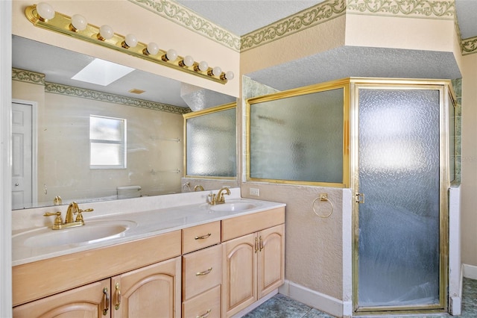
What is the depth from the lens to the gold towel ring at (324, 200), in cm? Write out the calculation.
Opposite edges: (323, 192), (322, 218)
Physical size across the view: about 20.5 cm
Apparent size = sqrt((323 - 322)^2 + (218 - 192)^2) = 26 px
Focal length: about 260 px
Depth = focal length * physical size / apparent size = 260 * 20.5 / 26 = 205.0 cm
